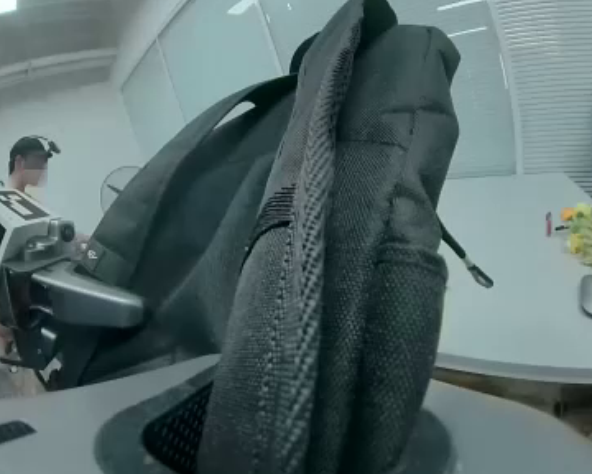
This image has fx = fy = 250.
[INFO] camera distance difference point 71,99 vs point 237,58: 2 ft
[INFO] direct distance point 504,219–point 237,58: 6 ft
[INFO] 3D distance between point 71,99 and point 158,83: 4 ft
